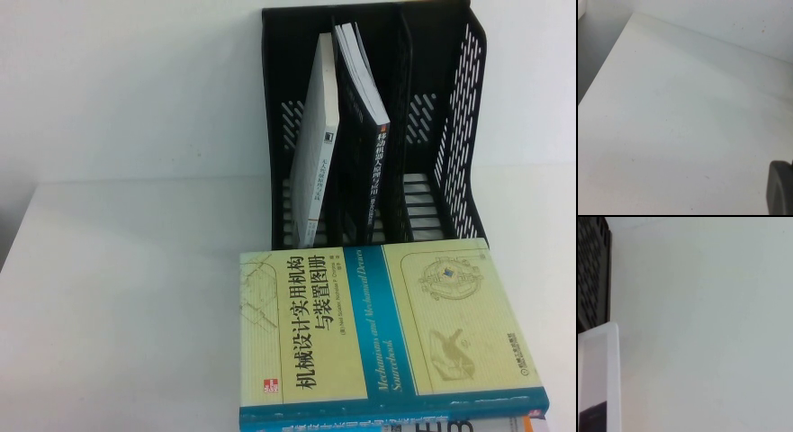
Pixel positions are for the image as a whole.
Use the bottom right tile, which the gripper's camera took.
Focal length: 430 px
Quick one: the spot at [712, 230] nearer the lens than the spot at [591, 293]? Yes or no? No
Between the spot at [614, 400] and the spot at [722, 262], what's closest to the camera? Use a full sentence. Weighing the spot at [614, 400] against the spot at [722, 262] for camera distance, the nearer is the spot at [614, 400].
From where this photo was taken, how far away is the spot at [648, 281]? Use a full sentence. The scene depth at the spot at [648, 281] is 475 mm.
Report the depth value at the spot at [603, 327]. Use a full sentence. From where the picture was taken, the spot at [603, 327] is about 354 mm away.
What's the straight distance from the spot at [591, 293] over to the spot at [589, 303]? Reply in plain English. Straight-line distance, the spot at [591, 293] to the spot at [589, 303]: 22 mm.
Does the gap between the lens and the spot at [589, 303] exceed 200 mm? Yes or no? Yes
